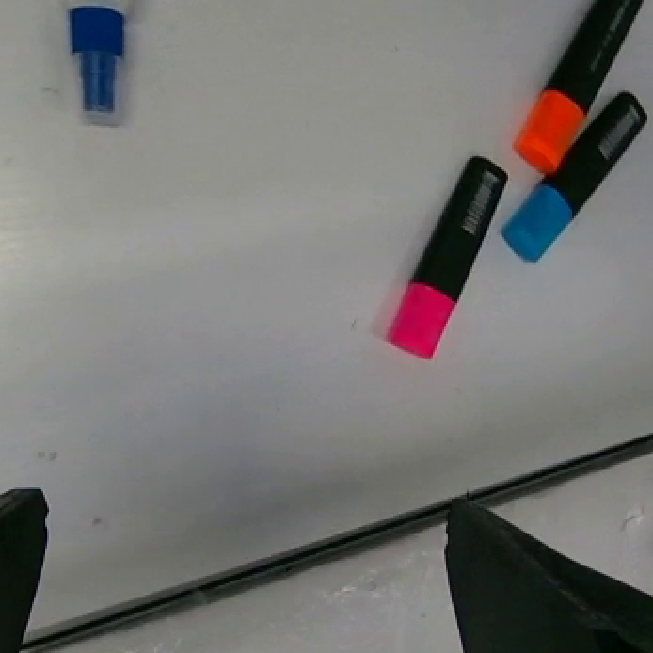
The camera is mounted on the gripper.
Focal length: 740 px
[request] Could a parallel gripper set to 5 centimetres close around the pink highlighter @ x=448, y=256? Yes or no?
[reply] yes
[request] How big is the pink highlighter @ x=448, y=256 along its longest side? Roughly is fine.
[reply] 10 centimetres
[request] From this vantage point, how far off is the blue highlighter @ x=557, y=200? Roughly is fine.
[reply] 39 centimetres
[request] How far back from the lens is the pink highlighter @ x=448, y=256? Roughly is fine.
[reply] 37 centimetres
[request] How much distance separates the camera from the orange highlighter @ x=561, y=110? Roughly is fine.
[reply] 38 centimetres
